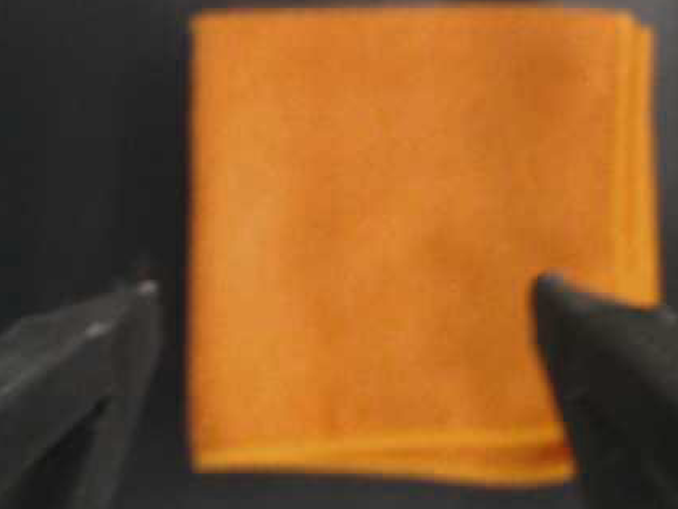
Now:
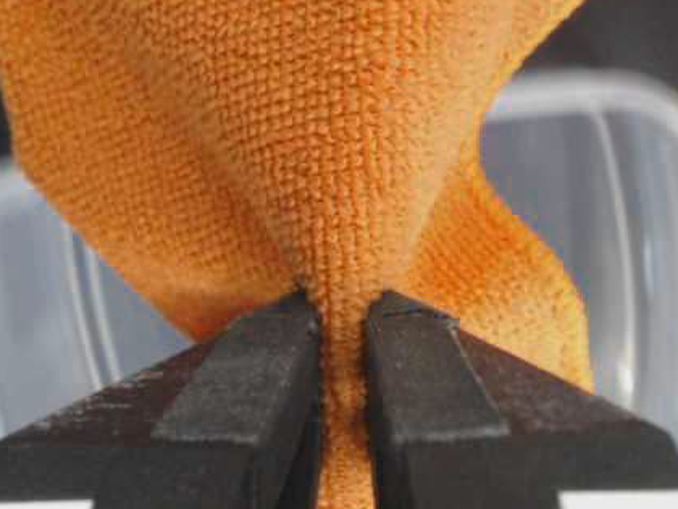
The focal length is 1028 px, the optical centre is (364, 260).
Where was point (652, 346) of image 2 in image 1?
out of view
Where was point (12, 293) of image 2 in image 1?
out of view
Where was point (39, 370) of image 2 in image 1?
out of view
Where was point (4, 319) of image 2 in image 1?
out of view
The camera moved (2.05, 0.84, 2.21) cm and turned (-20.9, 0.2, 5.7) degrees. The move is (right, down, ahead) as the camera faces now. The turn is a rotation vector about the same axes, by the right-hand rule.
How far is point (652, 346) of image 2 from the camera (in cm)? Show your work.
Match in image 1: out of view, so can't triangulate
Estimated depth: about 34.6 cm
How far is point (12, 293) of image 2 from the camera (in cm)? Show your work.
Match in image 1: out of view, so can't triangulate
Estimated depth: about 32.7 cm
